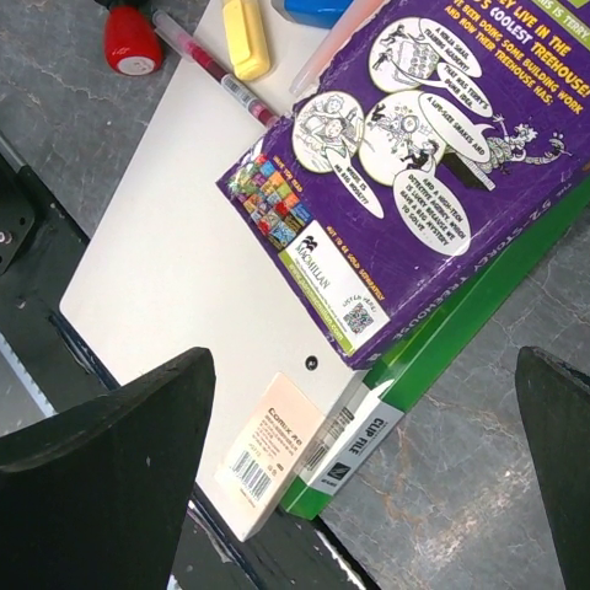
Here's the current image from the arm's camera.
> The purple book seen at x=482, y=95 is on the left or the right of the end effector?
right
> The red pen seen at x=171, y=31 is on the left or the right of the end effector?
left
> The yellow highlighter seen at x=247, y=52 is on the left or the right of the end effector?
left
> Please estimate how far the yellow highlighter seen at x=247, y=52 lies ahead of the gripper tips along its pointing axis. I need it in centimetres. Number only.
23.0
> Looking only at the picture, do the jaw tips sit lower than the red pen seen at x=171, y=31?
yes
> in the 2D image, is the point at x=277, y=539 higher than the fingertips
no
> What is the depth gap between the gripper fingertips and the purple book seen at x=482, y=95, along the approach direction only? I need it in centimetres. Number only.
13.8
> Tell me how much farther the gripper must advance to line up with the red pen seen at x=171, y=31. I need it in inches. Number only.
11.3
